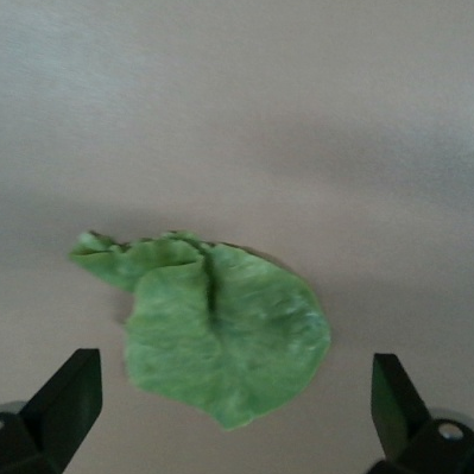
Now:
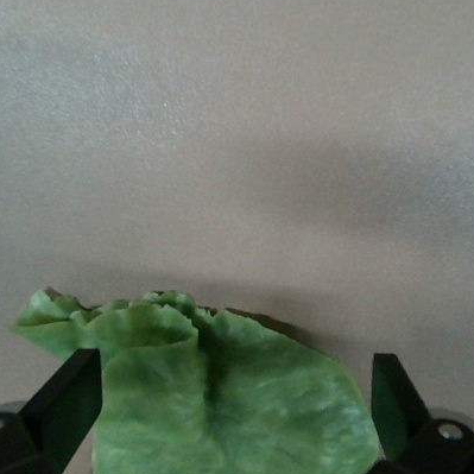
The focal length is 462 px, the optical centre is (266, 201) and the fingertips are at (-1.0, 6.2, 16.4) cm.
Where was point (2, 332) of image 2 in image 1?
[58, 260]
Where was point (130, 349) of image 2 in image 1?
[155, 270]
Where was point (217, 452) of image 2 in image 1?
[217, 343]
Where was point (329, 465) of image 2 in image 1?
[295, 350]
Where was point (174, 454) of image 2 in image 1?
[185, 346]
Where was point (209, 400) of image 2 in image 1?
[210, 308]
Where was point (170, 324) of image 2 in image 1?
[183, 252]
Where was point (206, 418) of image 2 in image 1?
[208, 319]
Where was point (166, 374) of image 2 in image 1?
[180, 287]
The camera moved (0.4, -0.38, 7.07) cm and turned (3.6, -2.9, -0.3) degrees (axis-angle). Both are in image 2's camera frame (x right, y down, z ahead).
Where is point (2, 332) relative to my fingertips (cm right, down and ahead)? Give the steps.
Same point in image 1: (58, 260)
Lens distortion: small
Without the rotation = (58, 260) rotated by (-3.6, 2.9, 0.3) degrees = (83, 287)
Disparity in x = 83 − 2 = 81 px
Pixels from centre = 83 − 266 = -183 px
Depth = (focal length × move right − pixels from centre × move ahead) / disparity = (462 × 0.4 − (-183) × 7.07) / 81 = (184.8 − (-1293.81)) / 81 = 1478.61 / 81 = 18.3 cm
Right of the camera = (x − centre x) × depth / focal length = (2 − 266) × 18.3 / 462 = -10.5 cm
Down from the camera = (y − centre y) × depth / focal length = (332 − 201) × 18.3 / 462 = 5.2 cm
Offset = (right, down, depth) − fingertips = (-10.5, 5.2, 18.3) − (-1.0, 6.2, 16.4) = (-9.5, -1.0, 1.9) cm
Between the fingers? no
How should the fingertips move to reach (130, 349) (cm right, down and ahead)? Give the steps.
Same point in image 1: (155, 270)
Lens distortion: small
Without the rotation = (155, 270) rotated by (-3.6, 2.9, 0.3) degrees = (178, 299)
Disparity in y = 299 − 349 = -50 px
Pixels from centre = 299 − 201 = 98 px
Depth = (focal length × move down − pixels from centre × move ahead) / disparity = (462 × (-0.38) − 98 × 7.07) / (-50) = (-175.56 − 692.86) / (-50) = -868.42 / (-50) = 17.4 cm
Right of the camera = (x − centre x) × depth / focal length = (130 − 266) × 17.4 / 462 = -5.1 cm
Down from the camera = (y − centre y) × depth / focal length = (349 − 201) × 17.4 / 462 = 5.6 cm
Offset = (right, down, depth) − fingertips = (-5.1, 5.6, 17.4) − (-1.0, 6.2, 16.4) = (-4.1, -0.6, 1.0) cm
Between the fingers? maybe
